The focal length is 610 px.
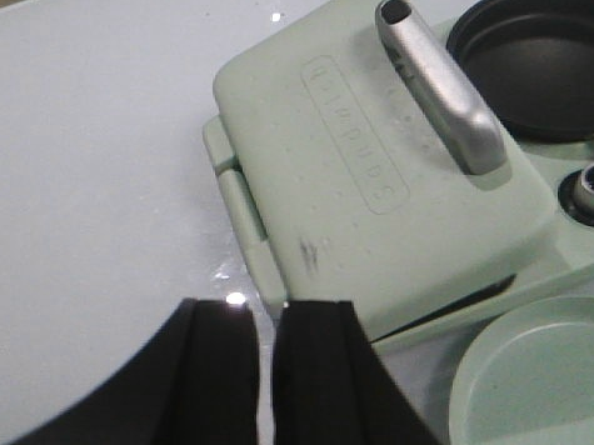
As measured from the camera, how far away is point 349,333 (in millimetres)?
103

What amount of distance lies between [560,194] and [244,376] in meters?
0.386

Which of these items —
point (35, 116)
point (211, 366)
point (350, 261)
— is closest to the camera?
point (211, 366)

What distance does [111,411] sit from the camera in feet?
0.250

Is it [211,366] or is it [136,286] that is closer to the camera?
[211,366]

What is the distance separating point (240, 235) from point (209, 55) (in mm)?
300

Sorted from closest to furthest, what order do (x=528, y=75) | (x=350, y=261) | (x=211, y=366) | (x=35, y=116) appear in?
(x=211, y=366)
(x=350, y=261)
(x=528, y=75)
(x=35, y=116)

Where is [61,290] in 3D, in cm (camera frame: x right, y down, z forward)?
(-19.8, 5.8, 51.3)

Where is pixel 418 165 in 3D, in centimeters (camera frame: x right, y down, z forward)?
(7.5, -3.5, 38.2)

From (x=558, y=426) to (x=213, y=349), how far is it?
365 millimetres

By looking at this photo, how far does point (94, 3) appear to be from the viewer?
736 mm

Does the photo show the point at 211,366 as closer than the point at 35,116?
Yes

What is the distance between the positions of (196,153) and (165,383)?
509 millimetres

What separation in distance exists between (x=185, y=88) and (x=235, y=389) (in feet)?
1.892

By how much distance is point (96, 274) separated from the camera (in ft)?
1.698

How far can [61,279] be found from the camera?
0.520 m

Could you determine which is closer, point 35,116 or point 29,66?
point 35,116

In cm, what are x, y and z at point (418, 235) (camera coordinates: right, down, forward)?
(7.1, 0.8, 36.3)

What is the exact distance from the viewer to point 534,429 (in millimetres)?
400

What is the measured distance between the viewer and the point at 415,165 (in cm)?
38.3

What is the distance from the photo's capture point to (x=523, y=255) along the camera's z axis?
1.158 feet

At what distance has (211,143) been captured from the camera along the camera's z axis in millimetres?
470

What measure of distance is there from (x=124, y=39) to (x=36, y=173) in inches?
7.72
